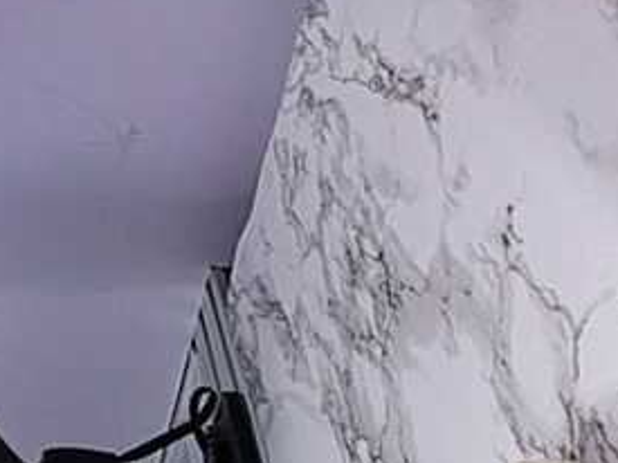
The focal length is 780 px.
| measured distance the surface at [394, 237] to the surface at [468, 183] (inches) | 2.3 |
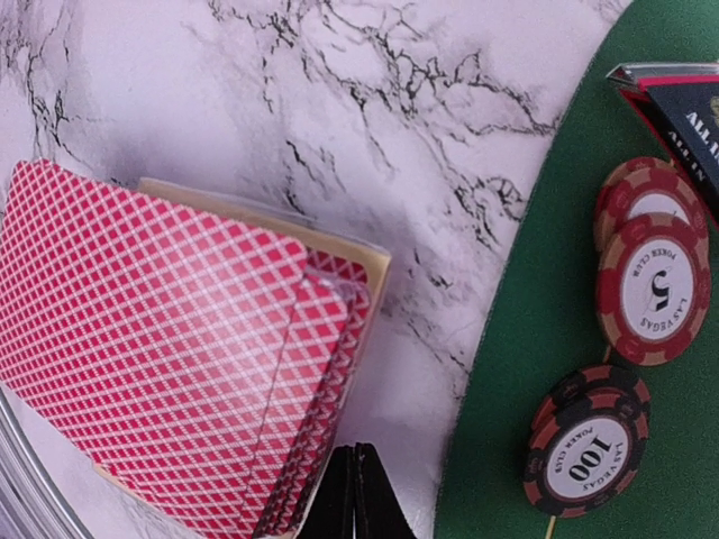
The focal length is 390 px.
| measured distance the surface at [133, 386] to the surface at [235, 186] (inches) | 2.3 |
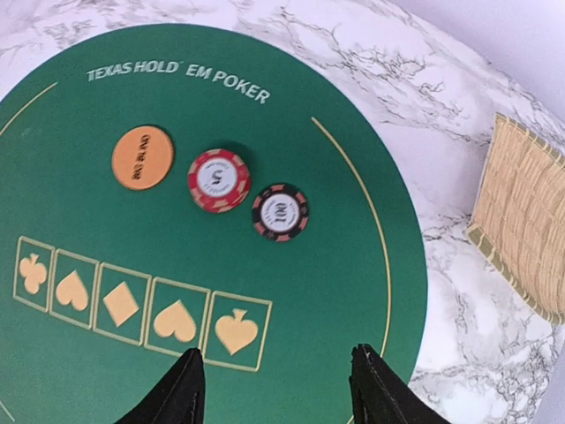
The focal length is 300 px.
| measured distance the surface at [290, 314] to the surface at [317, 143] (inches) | 5.1 |
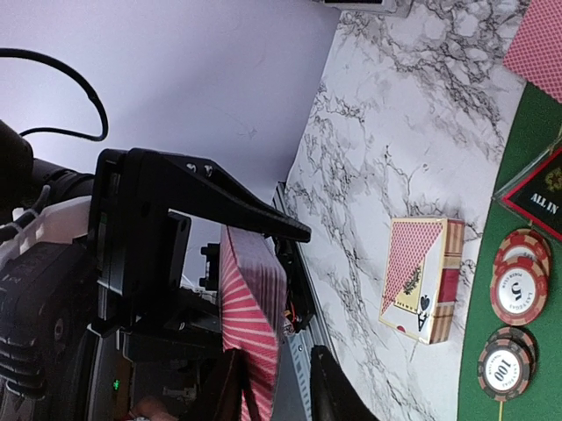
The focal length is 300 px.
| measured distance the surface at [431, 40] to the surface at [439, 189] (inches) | 5.6 |
